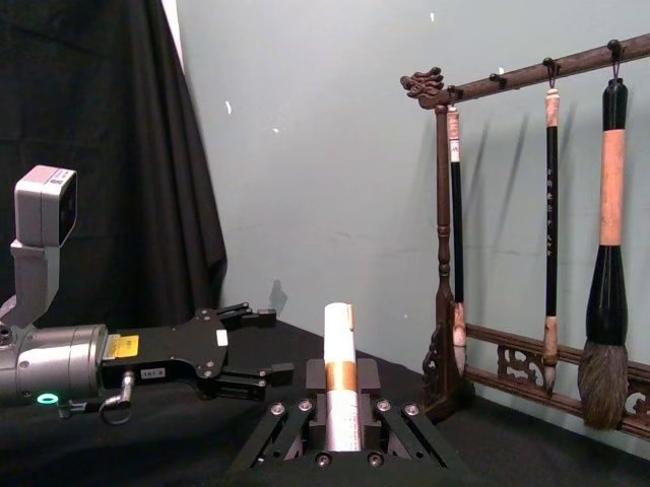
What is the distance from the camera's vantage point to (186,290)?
95.1 centimetres

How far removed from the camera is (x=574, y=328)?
378mm

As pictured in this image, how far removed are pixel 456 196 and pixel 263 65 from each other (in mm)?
520

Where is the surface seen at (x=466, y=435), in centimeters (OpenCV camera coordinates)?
(14.3, 19.1, 39.3)

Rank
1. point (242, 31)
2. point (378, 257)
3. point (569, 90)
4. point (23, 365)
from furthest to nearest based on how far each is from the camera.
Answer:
point (242, 31) > point (378, 257) > point (569, 90) > point (23, 365)

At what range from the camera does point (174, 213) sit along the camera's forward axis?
36.26 inches

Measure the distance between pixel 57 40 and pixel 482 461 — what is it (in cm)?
99.4

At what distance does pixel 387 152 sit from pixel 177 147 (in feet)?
1.907

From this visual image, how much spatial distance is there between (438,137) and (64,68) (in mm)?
791

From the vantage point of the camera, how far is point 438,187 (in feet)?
1.289

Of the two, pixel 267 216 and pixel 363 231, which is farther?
pixel 267 216

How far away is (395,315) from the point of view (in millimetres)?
562

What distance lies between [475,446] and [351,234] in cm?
33.2

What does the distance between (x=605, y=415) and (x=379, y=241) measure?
0.333 m

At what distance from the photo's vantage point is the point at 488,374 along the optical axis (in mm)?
388

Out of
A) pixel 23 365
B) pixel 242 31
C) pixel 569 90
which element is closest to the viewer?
pixel 23 365

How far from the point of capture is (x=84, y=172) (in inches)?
32.83

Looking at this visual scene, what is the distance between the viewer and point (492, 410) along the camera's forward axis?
0.433 metres

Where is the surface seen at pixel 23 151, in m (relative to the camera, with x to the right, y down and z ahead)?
(-0.571, -0.177, 0.758)

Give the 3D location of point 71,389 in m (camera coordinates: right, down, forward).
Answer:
(-0.185, 0.108, 0.293)

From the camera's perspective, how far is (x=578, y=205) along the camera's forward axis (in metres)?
0.361

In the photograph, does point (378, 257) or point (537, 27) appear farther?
point (378, 257)
